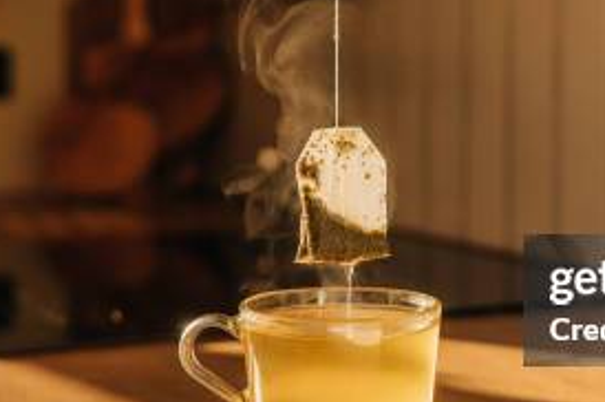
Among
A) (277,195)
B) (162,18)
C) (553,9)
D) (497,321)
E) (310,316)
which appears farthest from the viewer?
(162,18)

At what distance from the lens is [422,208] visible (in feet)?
6.18

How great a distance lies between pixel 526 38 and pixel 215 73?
1005mm

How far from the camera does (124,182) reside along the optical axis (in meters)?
2.45

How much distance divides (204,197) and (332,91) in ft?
2.01

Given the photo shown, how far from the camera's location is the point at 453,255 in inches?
64.5

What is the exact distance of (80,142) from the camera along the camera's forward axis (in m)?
2.47

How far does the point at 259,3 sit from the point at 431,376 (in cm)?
61

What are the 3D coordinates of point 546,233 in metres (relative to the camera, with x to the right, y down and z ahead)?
(0.31, 0.04, 1.57)

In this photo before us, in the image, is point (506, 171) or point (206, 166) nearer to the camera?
point (506, 171)

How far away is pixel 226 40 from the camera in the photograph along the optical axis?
254cm

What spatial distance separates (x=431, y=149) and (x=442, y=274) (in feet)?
1.43

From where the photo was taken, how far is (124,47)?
8.03ft

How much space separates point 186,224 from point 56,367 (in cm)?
112

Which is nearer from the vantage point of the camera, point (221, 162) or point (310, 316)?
point (310, 316)

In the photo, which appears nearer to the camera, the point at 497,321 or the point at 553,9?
the point at 497,321

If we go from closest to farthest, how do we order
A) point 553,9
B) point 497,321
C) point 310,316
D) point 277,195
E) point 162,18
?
point 310,316
point 497,321
point 553,9
point 277,195
point 162,18

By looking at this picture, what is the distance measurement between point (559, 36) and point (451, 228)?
370 millimetres

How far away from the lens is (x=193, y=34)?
250cm

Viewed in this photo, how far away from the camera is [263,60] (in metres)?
1.18

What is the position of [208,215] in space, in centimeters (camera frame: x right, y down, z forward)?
(-16, 2, 223)

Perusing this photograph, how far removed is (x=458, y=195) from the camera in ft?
5.87

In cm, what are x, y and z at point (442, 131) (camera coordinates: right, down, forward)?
(20, -10, 182)
